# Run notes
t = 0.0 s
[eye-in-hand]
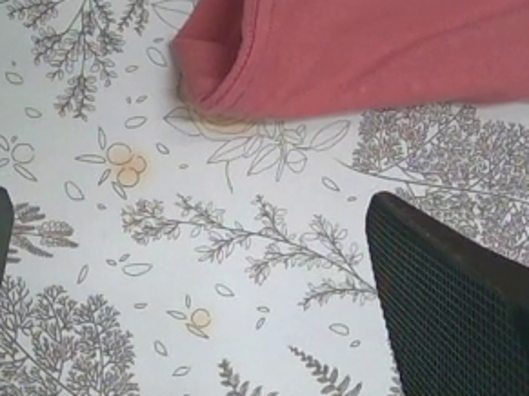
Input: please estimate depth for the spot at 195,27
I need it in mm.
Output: 282 mm
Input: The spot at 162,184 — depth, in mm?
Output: 281 mm
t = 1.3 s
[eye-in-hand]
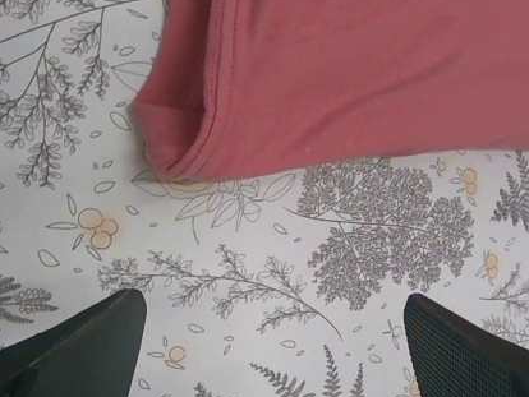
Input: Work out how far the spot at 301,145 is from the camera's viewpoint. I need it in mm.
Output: 233 mm
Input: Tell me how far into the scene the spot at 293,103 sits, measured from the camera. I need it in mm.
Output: 229 mm
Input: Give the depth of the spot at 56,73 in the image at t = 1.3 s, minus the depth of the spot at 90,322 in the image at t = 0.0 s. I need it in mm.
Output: -73 mm
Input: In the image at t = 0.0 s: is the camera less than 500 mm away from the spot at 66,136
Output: yes
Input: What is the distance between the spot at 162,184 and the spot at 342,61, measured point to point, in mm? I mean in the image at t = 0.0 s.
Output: 88 mm
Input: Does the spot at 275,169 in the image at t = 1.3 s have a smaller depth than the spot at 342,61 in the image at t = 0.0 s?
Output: yes
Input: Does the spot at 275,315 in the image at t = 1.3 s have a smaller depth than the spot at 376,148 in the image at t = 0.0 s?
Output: yes
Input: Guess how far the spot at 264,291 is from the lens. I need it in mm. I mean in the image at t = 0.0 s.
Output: 294 mm
